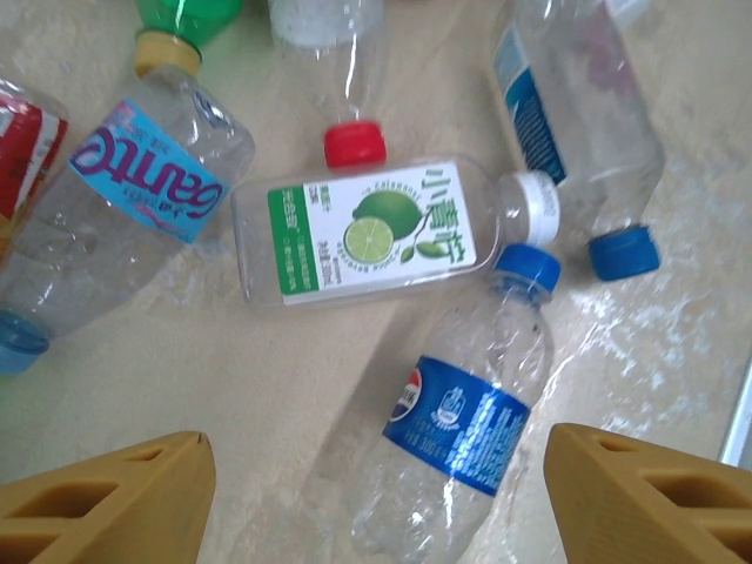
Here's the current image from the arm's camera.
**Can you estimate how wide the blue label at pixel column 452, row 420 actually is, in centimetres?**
5.3 cm, roughly.

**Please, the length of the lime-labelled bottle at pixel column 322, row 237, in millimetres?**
Somewhere around 157 mm.

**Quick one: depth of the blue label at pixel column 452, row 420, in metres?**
I'd estimate 0.192 m.

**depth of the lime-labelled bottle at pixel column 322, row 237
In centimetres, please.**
Roughly 21.6 cm.

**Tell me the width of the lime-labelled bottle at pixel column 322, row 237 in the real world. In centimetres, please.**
My estimate is 6.1 cm.

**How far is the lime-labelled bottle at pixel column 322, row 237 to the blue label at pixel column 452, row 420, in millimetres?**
Around 100 mm, point to point.

